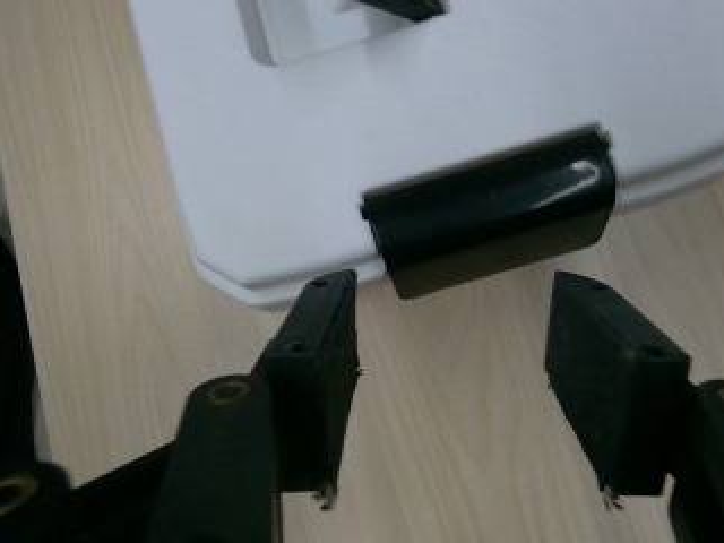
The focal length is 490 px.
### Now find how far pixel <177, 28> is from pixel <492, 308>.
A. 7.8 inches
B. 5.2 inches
A.

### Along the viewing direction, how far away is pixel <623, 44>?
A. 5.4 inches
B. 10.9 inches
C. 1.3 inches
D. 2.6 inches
A.

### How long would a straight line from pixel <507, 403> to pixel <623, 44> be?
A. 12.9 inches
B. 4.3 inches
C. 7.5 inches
C.

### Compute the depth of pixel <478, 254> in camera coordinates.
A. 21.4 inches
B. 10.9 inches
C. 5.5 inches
C.

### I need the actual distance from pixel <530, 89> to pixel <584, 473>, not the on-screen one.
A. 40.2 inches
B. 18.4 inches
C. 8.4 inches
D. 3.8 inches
C.

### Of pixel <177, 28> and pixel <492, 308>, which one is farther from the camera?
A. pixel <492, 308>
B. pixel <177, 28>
A.

